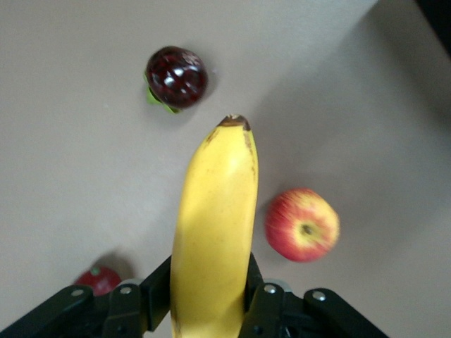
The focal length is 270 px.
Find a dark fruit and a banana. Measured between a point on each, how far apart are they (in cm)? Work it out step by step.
Dark fruit: at (175, 77), depth ≈ 25.3 cm
Banana: at (212, 232), depth ≈ 12.0 cm
Gap across the image ≈ 12.2 cm
Depth gap = 25.3 - 12.0 = 13.3 cm
Distance = √(gap across the image² + depth gap²) = √(12.2² + 13.3²) = 18.0 cm
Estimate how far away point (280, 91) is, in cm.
30.5
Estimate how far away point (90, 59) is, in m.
0.300
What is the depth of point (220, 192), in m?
0.121
